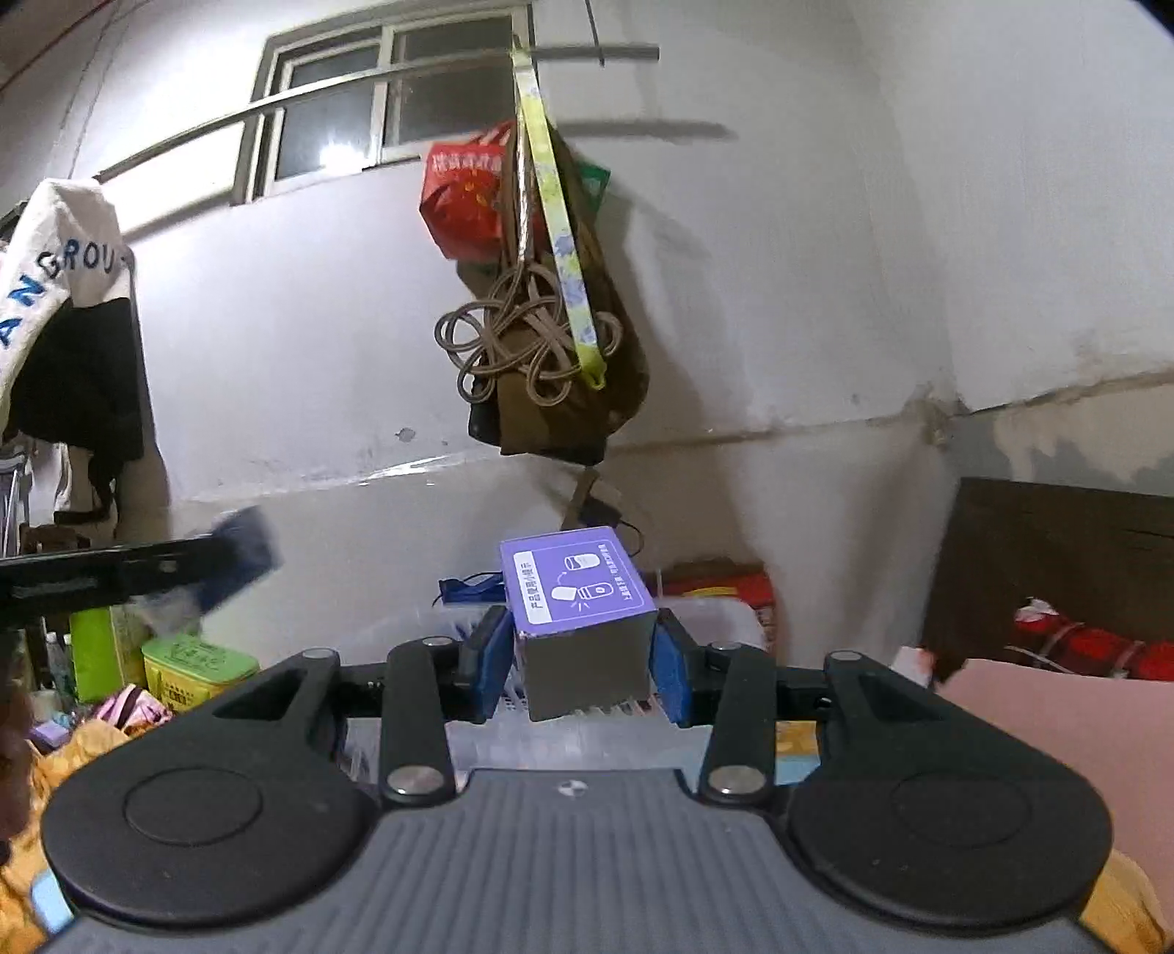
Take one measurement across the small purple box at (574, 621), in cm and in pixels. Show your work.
Actual span ≈ 3.2 cm
Endpoints: (518, 631), (654, 607)
Span in pixels = √((654 - 518)² + (631 - 607)²) = 138 px
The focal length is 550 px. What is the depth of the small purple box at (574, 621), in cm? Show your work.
Depth = focal length · actual span / span in pixels = 550 · 3.2 / 138 = 12.8 cm
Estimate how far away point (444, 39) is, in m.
1.02
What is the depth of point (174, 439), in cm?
99.3
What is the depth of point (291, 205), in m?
0.98
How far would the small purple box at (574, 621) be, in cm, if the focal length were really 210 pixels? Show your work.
Depth = focal length · actual span / span in pixels = 210 · 3.2 / 138 = 4.9 cm
